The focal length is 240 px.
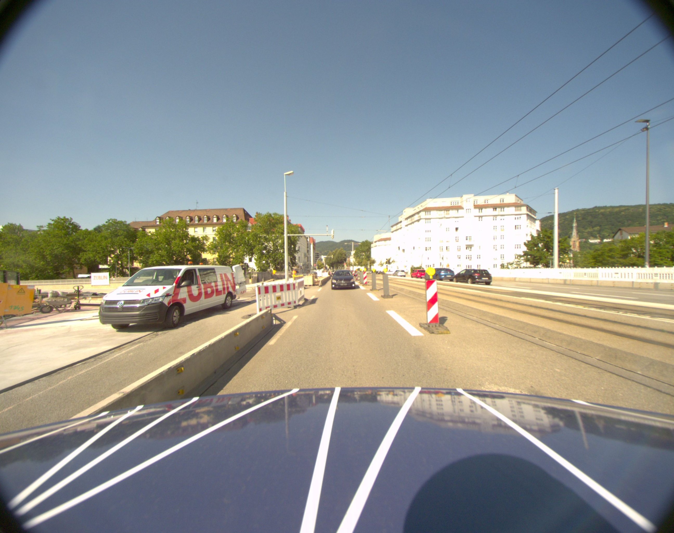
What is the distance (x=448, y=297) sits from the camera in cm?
1126

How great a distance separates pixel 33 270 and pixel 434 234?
89275 mm

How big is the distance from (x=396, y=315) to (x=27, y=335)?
458 inches

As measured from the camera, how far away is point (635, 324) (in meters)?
5.53

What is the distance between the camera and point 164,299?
6.99 meters

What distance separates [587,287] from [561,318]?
671 inches

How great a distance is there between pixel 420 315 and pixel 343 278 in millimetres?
10438

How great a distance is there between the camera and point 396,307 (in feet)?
31.2

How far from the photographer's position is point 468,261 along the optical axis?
71.1 metres

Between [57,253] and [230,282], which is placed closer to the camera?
[230,282]

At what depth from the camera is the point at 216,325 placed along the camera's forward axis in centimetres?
750

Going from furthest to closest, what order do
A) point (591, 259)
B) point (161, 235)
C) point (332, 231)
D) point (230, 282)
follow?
point (161, 235), point (591, 259), point (332, 231), point (230, 282)

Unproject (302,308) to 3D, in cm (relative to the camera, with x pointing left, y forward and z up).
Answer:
(158, 1031, -168)

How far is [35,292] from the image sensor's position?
329 inches

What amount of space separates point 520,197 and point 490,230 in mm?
17062

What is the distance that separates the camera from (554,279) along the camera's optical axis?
862 inches

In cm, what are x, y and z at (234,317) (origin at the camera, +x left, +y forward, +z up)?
(391, 891, -181)

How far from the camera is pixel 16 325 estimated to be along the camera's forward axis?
28.9ft

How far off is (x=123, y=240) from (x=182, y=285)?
72460 mm

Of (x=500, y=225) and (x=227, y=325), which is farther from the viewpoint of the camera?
(x=500, y=225)

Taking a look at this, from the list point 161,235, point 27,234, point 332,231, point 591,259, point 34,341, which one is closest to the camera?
point 34,341

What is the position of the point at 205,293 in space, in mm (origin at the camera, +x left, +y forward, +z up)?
(4988, 8905, -921)

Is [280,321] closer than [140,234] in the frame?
Yes
